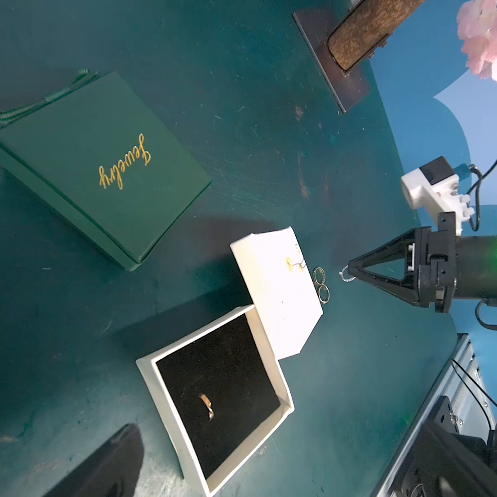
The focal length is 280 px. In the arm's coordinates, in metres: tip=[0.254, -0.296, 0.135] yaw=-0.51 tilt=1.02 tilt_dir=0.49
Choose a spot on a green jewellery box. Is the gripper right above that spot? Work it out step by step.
Green jewellery box: at (87, 145)
Going straight down, the gripper lands at: (173, 398)
Offset right in the image ≈ -0.068 m
Offset up in the image ≈ 0.124 m
Image right, in the arm's axes = (cos(yaw), sin(yaw)) = (cos(-0.51), sin(-0.51)) = (0.873, -0.488)
Image up, in the arm's axes = (-sin(yaw), cos(yaw)) = (0.488, 0.873)
Move = offset right * image right + offset up * image up = -0.068 * (0.873, -0.488) + 0.124 * (0.488, 0.873) = (0.001, 0.141) m
New position = tip + move = (0.254, -0.296) + (0.001, 0.141) = (0.255, -0.155) m
Length of the move = sqrt(0.001^2 + 0.141^2) = 0.141 m
Lined up (within 0.02 m)? 0.141 >= 0.02, so no
